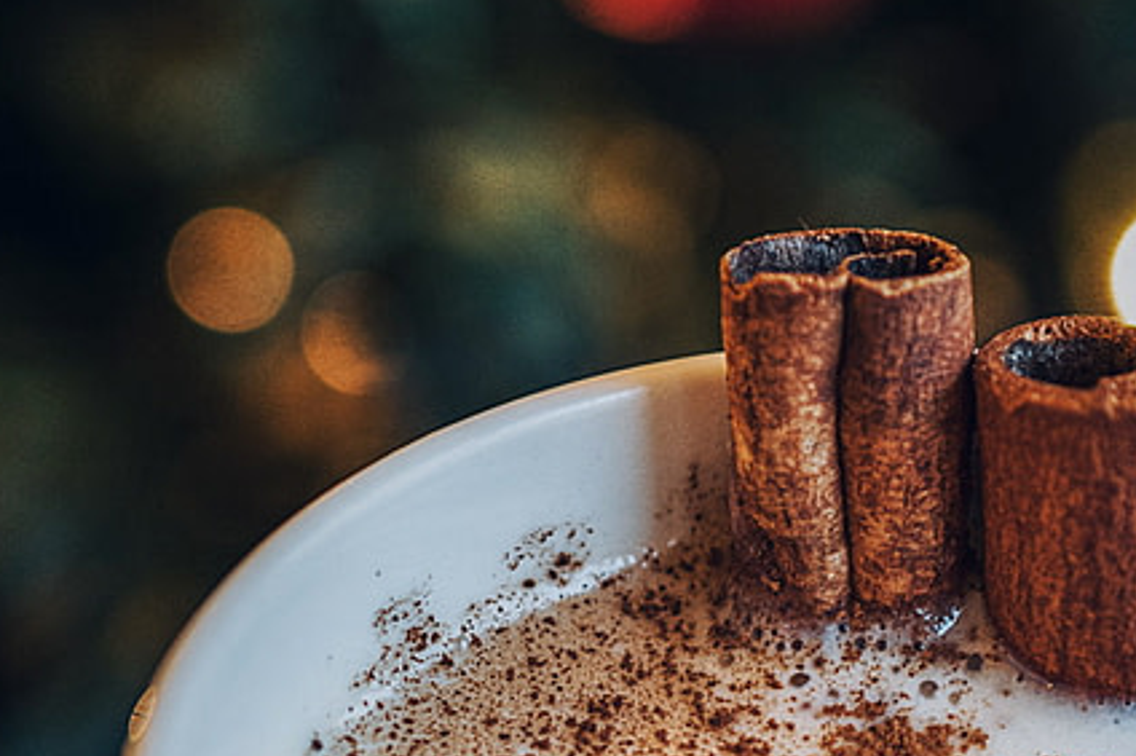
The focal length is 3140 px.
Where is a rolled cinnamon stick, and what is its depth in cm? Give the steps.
Pixel: (847, 416)
Endpoints: (839, 229), (858, 609)
Size in the image = sqrt((858 - 839)**2 + (609 - 229)**2) = 380 px
Actual size ~ 2.3 cm
Depth = focal length * actual size / size in the image = 3140 * 2.3 / 380 = 19.0 cm
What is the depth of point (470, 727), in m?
0.183
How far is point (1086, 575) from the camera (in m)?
0.182
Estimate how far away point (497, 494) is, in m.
0.185
